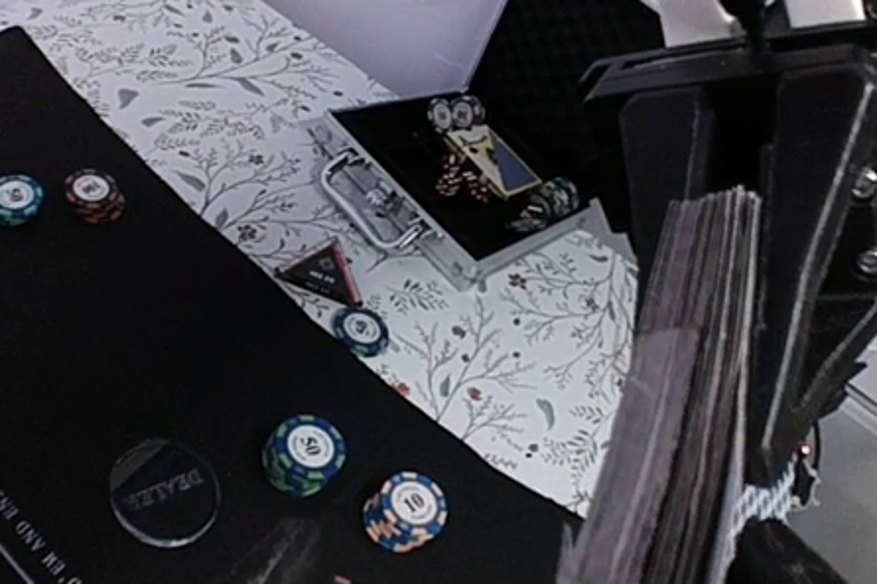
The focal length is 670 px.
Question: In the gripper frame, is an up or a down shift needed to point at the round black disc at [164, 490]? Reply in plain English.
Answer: It's down.

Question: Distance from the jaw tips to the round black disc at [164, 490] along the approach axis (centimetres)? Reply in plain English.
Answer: It's 14.3 cm.

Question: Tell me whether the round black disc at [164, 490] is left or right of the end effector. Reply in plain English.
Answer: Left.

